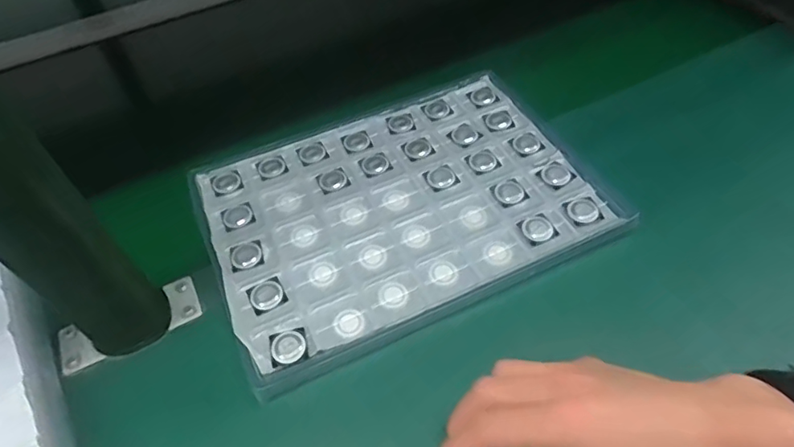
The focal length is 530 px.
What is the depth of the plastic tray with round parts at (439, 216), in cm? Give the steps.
Edges: (237, 341), (628, 205)
Real span ≈ 35.2 cm
Span in the image = sqrt((628 - 237)^2 + (341 - 205)^2) = 414 px
Distance from the camera = focal length * real span / span in the image = 530 * 35.2 / 414 = 45.1 cm
